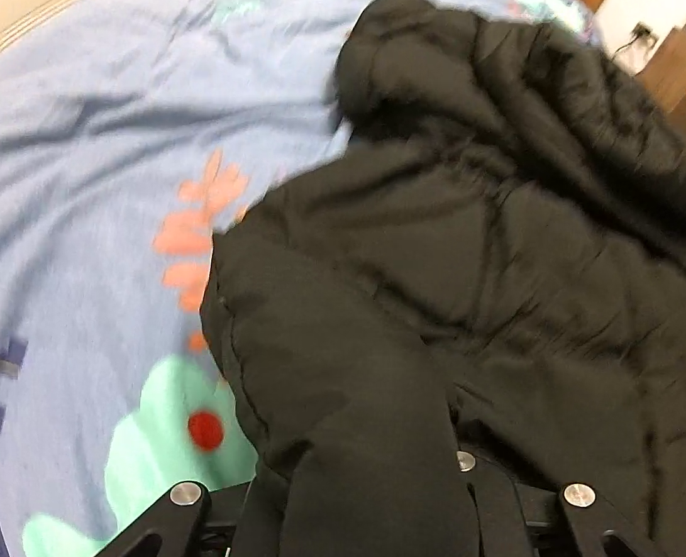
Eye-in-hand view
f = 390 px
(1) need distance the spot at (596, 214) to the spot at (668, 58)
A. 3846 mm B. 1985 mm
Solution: B
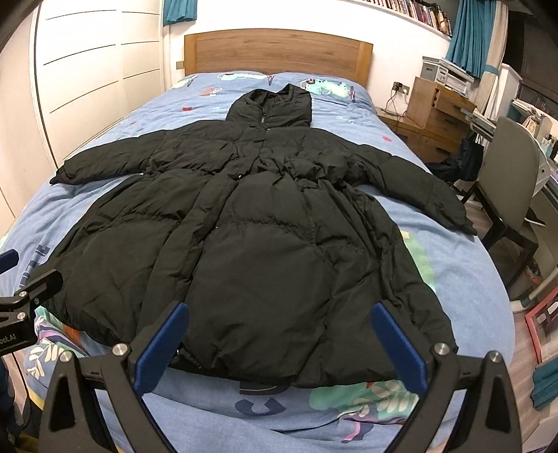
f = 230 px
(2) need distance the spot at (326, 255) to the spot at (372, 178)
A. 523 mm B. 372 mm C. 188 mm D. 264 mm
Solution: D
